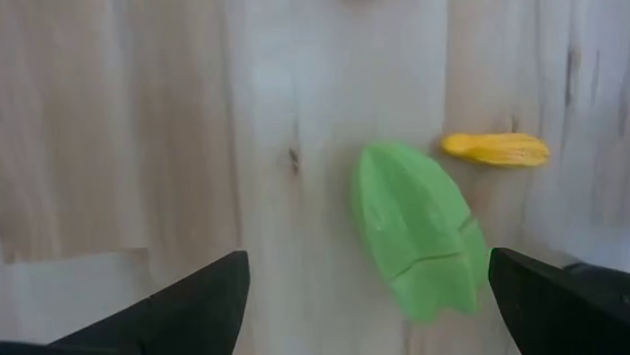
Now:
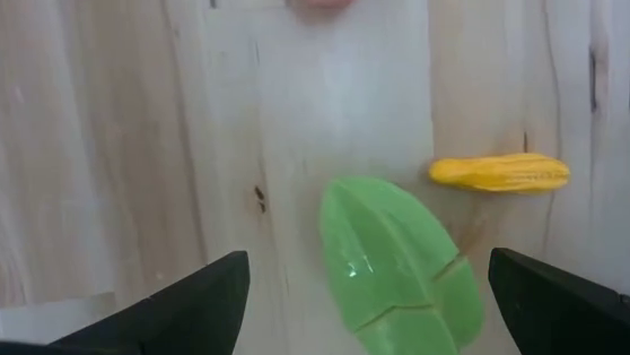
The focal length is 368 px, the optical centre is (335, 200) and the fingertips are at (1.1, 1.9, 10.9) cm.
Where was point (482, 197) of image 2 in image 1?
[479, 169]
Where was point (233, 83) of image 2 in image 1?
[273, 50]
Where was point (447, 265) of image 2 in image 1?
[465, 220]
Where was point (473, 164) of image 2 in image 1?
[479, 140]
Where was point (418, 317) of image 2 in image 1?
[444, 265]
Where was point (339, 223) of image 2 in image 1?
[375, 183]
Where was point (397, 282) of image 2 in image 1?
[428, 235]
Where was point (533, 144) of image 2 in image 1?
[521, 126]
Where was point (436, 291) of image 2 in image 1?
[463, 240]
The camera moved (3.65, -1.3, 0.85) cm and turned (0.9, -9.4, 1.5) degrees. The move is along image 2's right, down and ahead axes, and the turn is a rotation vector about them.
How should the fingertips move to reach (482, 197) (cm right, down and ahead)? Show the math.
Same point in image 1: (479, 169)
Lens distortion: small
With the camera's turn undone = (479, 169) rotated by (-0.9, 9.4, -1.5) degrees = (553, 168)
Parallax in x = 553 - 482 = 71 px
Pixels from centre = 553 - 335 = 218 px
Depth = (focal length · move right - pixels from centre · move ahead) / parallax = (368 · 3.65 - 218 · 0.85) / 71 = (1343.2 - 185.3) / 71 = 1157.9 / 71 = 16.3 cm
Right of the camera = (x - centre x) · depth / focal length = (482 - 335) · 16.3 / 368 = 6.5 cm
Down from the camera = (y - centre y) · depth / focal length = (197 - 200) · 16.3 / 368 = -0.1 cm
Offset = (right, down, depth) - fingertips = (6.5, -0.1, 16.3) - (1.1, 1.9, 10.9) = (5.4, -2.0, 5.4) cm
Is that point where the fingertips would close? no
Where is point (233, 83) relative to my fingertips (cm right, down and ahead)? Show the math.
Same point in image 1: (273, 50)
Lens distortion: small
With the camera's turn undone = (273, 50) rotated by (-0.9, 9.4, -1.5) degrees = (330, 60)
Parallax in x = 330 - 233 = 97 px
Pixels from centre = 330 - 335 = -5 px
Depth = (focal length · move right - pixels from centre · move ahead) / parallax = (368 · 3.65 - (-5) · 0.85) / 97 = (1343.2 - (-4.25)) / 97 = 1347.45 / 97 = 13.9 cm
Right of the camera = (x - centre x) · depth / focal length = (233 - 335) · 13.9 / 368 = -3.9 cm
Down from the camera = (y - centre y) · depth / focal length = (83 - 200) · 13.9 / 368 = -4.4 cm
Offset = (right, down, depth) - fingertips = (-3.9, -4.4, 13.9) - (1.1, 1.9, 10.9) = (-5.0, -6.3, 3.0) cm
Is that point where the fingertips would close? no
